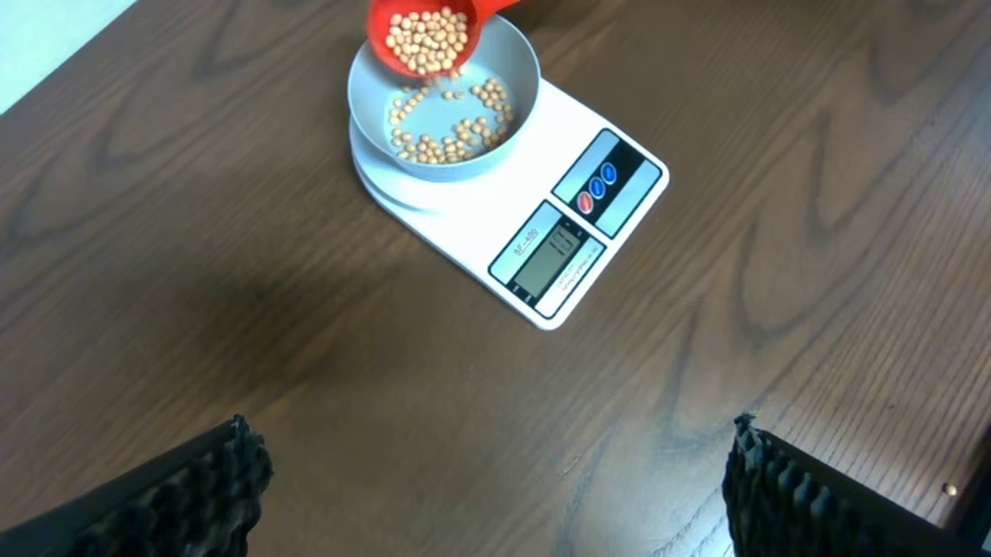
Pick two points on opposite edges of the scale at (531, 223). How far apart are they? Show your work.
Actual size ≈ 15.0 cm
Edges: (437, 248), (558, 90)
Size in the image = √((558 − 437)² + (248 − 90)²) = 199 px
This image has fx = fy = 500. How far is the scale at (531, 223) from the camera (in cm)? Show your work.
Depth = focal length × actual size ÷ size in the image = 500 × 15.0 ÷ 199 = 37.7 cm
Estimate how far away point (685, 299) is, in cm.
35.1
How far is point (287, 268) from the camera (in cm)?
36.4
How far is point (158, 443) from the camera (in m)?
0.33
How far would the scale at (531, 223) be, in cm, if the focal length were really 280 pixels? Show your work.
Depth = focal length × actual size ÷ size in the image = 280 × 15.0 ÷ 199 = 21.1 cm
